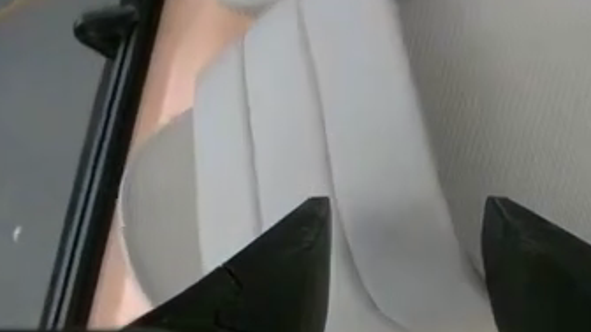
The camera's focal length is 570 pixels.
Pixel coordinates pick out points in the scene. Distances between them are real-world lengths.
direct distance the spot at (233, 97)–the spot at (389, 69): 5.6 cm
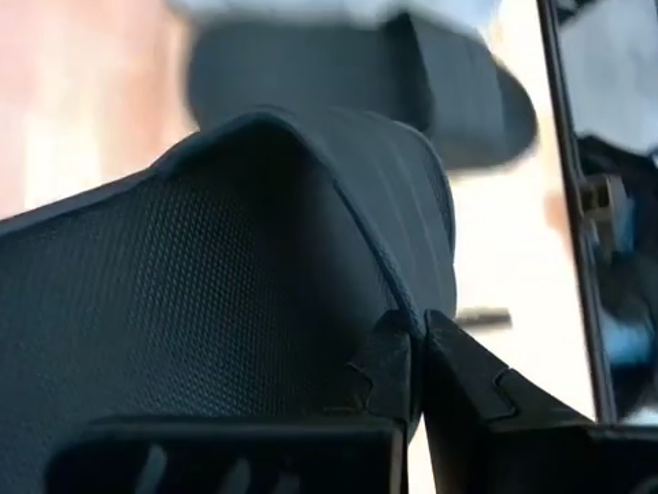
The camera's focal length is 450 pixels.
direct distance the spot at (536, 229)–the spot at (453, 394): 52.1 cm
